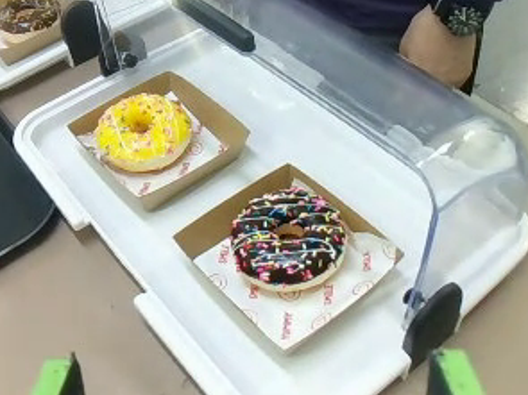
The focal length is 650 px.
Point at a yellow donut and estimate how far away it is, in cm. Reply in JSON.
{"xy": [144, 129], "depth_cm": 63.6}
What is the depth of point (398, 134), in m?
0.38
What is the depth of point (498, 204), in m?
0.42
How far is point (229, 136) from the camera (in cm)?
62.5
